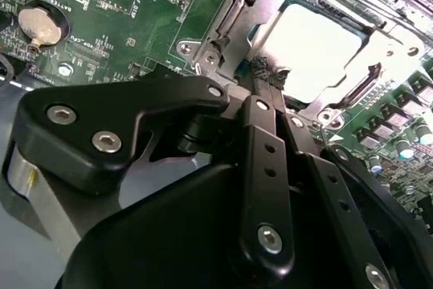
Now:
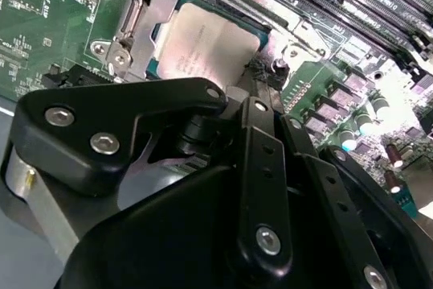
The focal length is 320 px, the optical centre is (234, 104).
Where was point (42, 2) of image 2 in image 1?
[131, 2]
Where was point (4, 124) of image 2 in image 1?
hidden
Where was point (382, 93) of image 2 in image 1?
out of view
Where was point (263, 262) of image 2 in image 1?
on the gripper
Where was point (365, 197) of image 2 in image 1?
on the gripper
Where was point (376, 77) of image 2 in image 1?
out of view
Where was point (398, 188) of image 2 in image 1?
out of view
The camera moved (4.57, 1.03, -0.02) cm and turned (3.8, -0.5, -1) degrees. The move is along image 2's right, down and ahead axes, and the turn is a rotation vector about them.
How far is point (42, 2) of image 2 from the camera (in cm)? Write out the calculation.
Match in image 1: (131, 2)
Lens distortion: small
Corrected for the turn = (131, 2) rotated by (-3.8, 0.5, 1) degrees = (138, 23)
Shift in x = 138 - 42 = 96 px
Pixels from centre = 138 - 234 = -96 px
Depth = (focal length · move right - pixels from centre · move ahead) / shift = (320 · 4.57 - (-96) · (-0.02)) / 96 = (1462.4 - 1.92) / 96 = 1460.48 / 96 = 15.2 cm
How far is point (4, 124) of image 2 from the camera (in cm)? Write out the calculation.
Match in image 1: hidden, so can't triangulate
Depth by eye ≈ 17.6 cm
